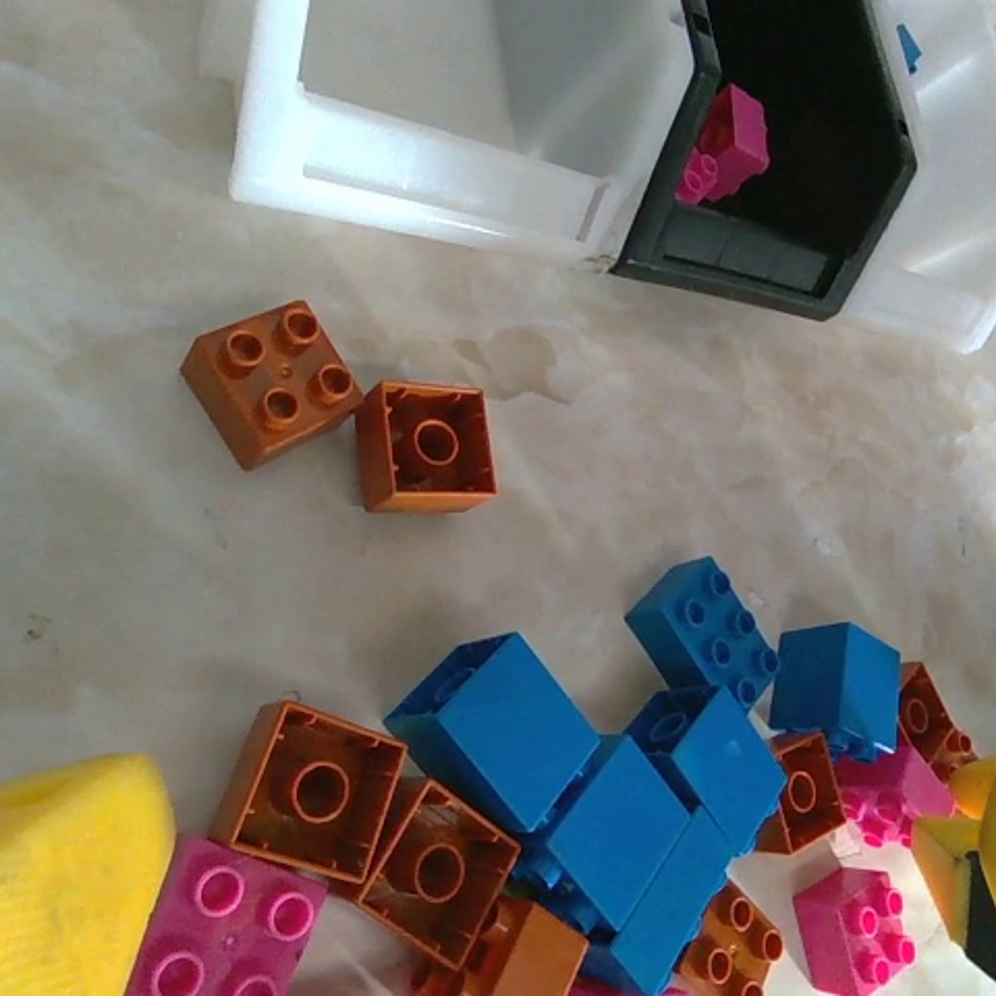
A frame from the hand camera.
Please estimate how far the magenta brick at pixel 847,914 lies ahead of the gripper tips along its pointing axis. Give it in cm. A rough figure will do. That'd be 12 cm.
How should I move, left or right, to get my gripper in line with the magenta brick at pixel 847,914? Should be right.
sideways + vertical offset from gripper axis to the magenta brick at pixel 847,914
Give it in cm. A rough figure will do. The gripper should go 9 cm right and 17 cm down.
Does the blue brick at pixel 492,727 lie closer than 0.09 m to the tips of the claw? No.
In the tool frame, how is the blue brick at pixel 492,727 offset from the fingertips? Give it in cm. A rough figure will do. Using the gripper's own axes, the move from the fingertips to the blue brick at pixel 492,727 is 2 cm left, 6 cm down and 9 cm forward.
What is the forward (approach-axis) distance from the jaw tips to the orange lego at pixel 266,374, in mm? I'd say 126 mm.
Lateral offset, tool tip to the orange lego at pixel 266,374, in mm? Roughly 77 mm left.
